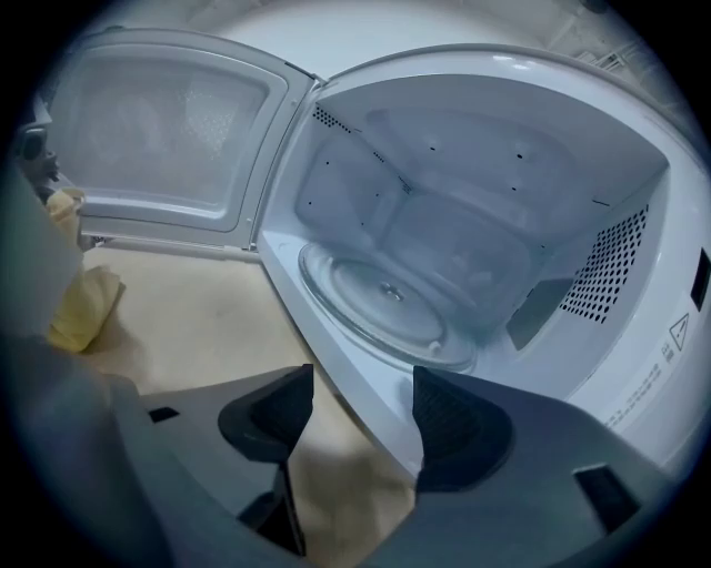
> Which would the camera see as farther away: the point at 312,199 or the point at 243,373?
The point at 312,199.
> Kindly provide the distance between the point at 508,287 and the point at 491,209. Measure in cm.
13.4 cm.
> The point at 491,209 — depth in cm?
21.5 cm.
> Could you estimate how far the point at 244,331 is from the camera in cm?
13.3 cm.
